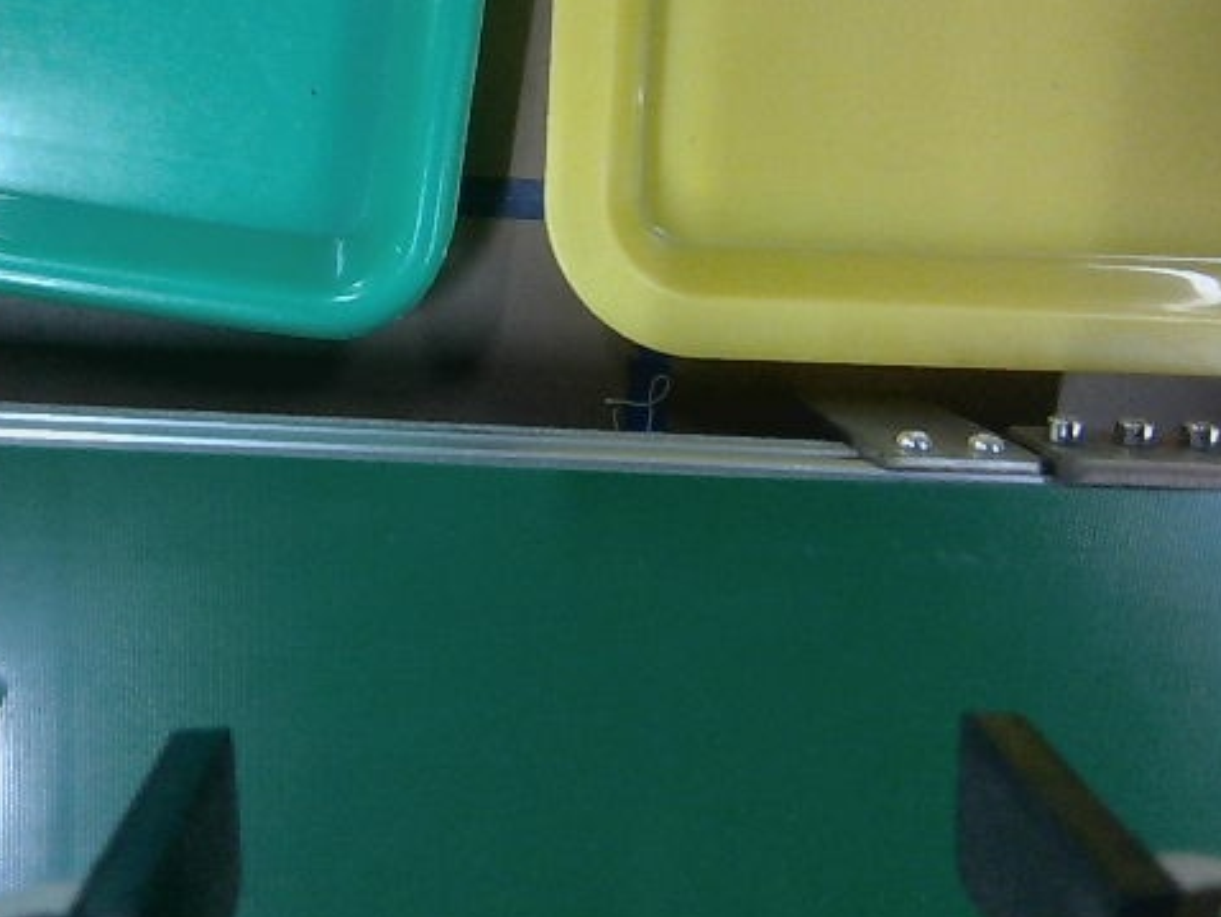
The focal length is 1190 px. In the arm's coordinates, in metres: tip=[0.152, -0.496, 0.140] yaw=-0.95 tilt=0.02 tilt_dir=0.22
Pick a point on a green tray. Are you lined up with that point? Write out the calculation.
Green tray: at (83, 6)
Going straight down, the gripper lands at: (558, 579)
Offset right in the picture ≈ -0.107 m
Offset up in the picture ≈ 0.123 m
Picture right, in the arm's axes = (cos(yaw), sin(yaw)) = (cos(-0.95), sin(-0.95)) = (0.582, -0.813)
Picture up, in the arm's axes = (-sin(yaw), cos(yaw)) = (0.813, 0.582)
Move = offset right × picture right + offset up × picture up = -0.107 × (0.582, -0.813) + 0.123 × (0.813, 0.582) = (0.038, 0.159) m
Goal = tip + move = (0.152, -0.496) + (0.038, 0.159) = (0.190, -0.337) m
Distance to move = √(0.038² + 0.159²) = 0.163 m
Lined up (within 0.02 m)? 0.163 ≥ 0.02, so no
